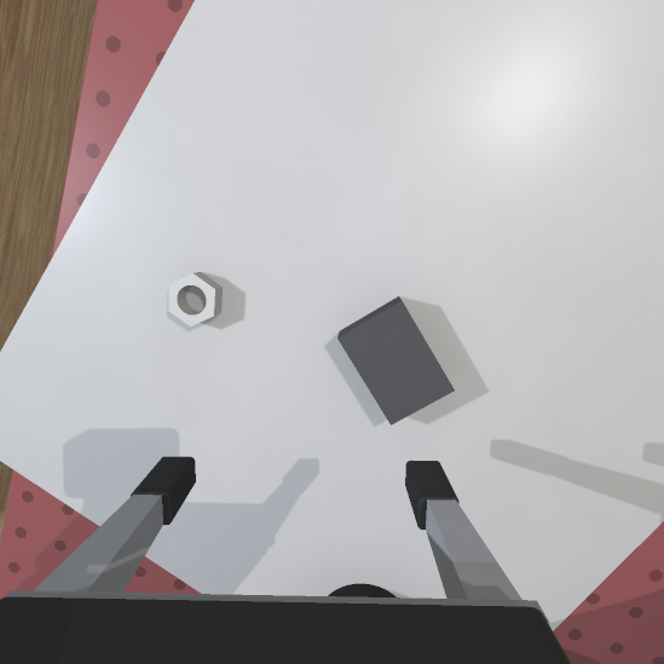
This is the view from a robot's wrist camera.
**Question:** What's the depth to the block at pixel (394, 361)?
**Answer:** roughly 238 millimeters

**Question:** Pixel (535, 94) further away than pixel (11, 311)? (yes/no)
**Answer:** no

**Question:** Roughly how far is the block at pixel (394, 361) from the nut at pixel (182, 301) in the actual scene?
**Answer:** roughly 123 millimeters

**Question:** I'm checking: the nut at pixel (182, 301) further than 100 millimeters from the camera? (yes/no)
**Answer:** yes

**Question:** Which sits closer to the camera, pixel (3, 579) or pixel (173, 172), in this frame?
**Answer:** pixel (173, 172)

